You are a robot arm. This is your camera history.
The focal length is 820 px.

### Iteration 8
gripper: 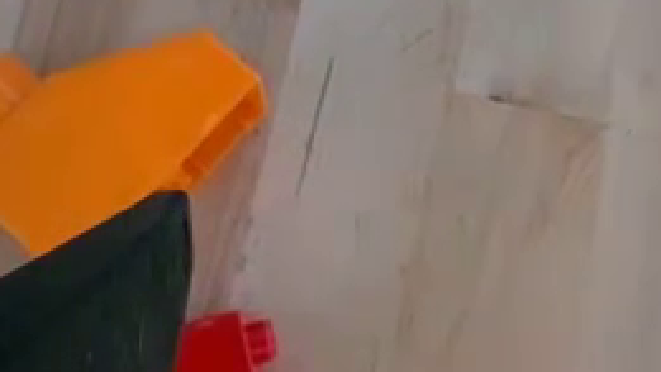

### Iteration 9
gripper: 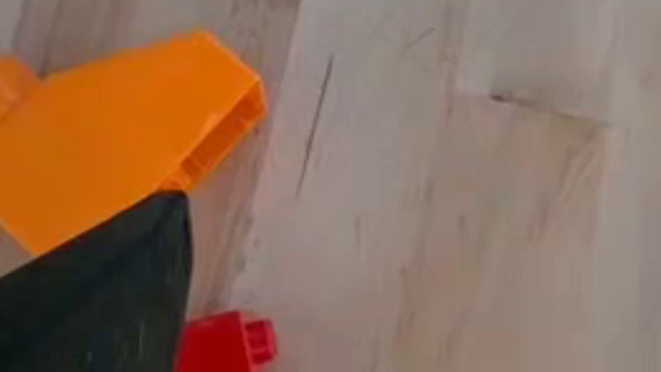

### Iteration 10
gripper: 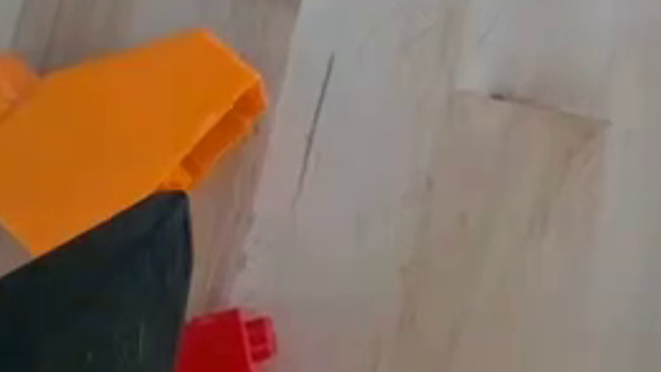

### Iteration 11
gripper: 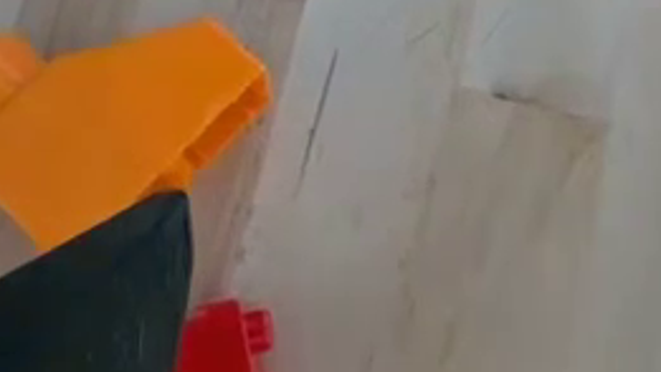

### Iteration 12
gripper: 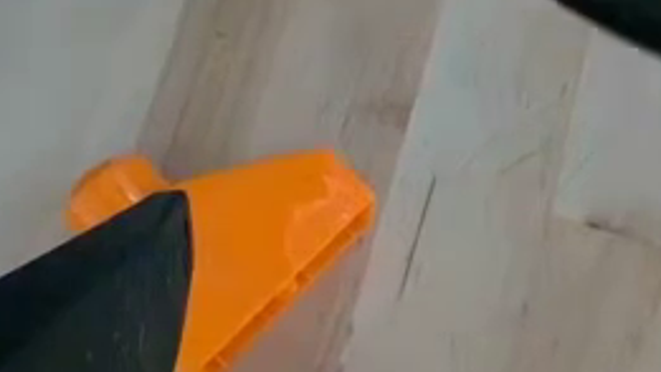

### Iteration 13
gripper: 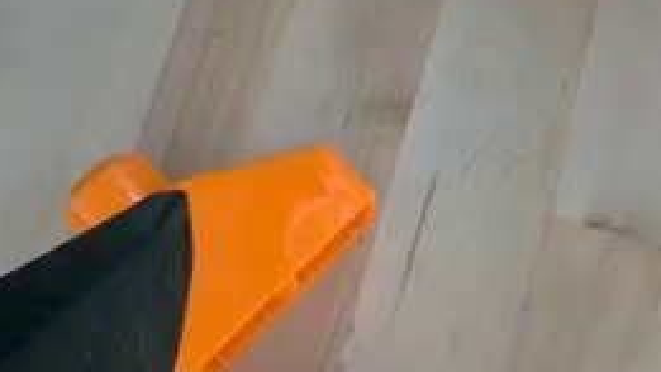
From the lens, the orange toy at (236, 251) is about 20 centimetres away.
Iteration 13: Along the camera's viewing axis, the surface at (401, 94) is 25 centimetres out.
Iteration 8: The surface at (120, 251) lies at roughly 9 centimetres from the camera.
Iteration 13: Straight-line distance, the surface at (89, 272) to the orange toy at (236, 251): 12 centimetres.
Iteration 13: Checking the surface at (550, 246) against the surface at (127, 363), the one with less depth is the surface at (127, 363).
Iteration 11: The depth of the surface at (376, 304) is 22 centimetres.
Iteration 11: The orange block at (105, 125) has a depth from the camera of 19 centimetres.
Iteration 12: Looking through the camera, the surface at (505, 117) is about 24 centimetres away.
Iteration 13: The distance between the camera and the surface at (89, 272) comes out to 8 centimetres.
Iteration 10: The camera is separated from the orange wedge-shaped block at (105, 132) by 19 centimetres.
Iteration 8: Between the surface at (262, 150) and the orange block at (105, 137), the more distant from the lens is the surface at (262, 150).
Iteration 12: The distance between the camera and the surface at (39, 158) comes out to 25 centimetres.
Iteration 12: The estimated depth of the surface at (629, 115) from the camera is 24 centimetres.
